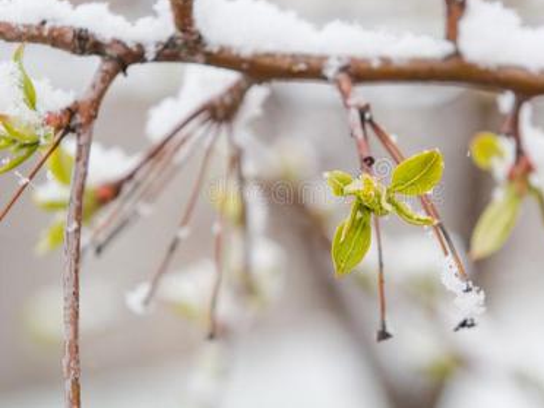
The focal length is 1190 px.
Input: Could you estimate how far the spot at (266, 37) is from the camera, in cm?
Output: 36.6cm
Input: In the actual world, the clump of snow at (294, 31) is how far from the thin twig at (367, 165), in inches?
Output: 3.2in
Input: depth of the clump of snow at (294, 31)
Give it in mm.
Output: 370mm
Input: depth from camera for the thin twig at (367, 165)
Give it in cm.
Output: 30.5cm
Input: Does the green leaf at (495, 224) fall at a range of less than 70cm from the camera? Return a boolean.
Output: True
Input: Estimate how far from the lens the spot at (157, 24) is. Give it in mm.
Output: 347mm
